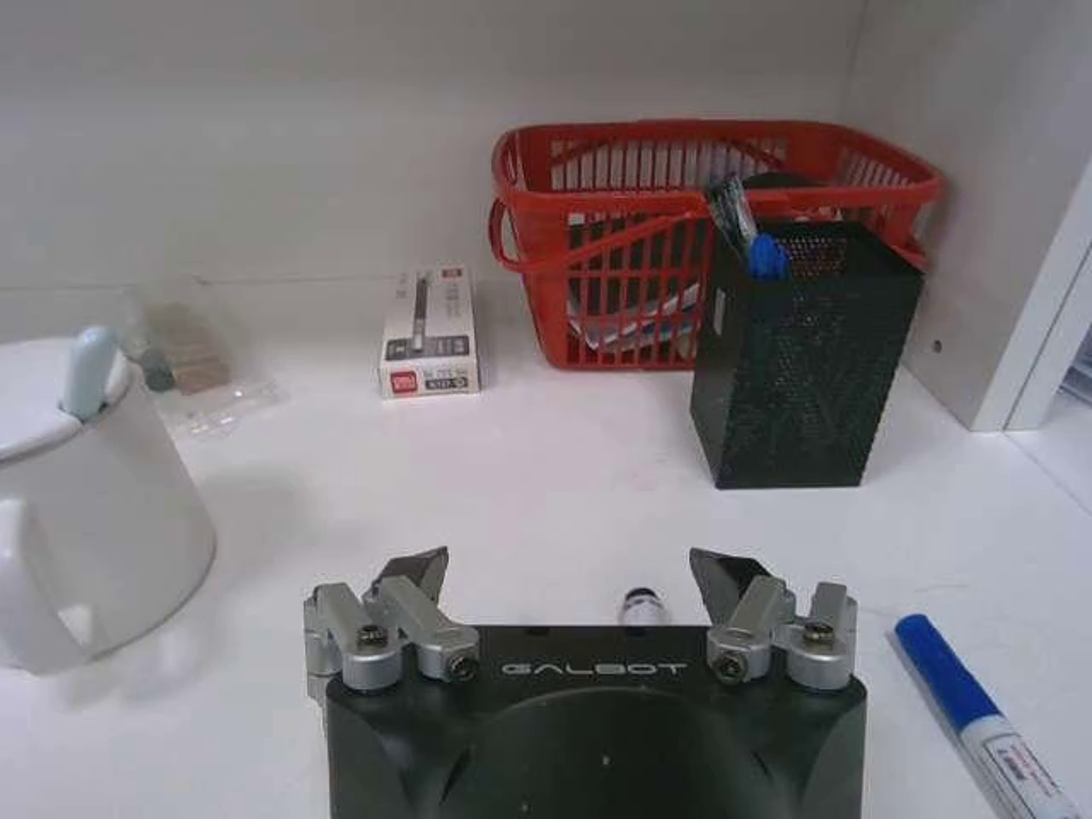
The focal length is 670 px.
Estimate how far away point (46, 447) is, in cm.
21.0
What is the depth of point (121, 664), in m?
0.248
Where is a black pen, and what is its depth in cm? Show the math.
Location: (640, 601)
Endpoints: (621, 606), (664, 606)
Size in the image = 664 - 621 = 43 px
Physical size ≈ 1.7 cm
Distance from the camera = focal length * physical size / size in the image = 670 * 1.7 / 43 = 26.5 cm
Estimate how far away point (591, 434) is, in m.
0.365
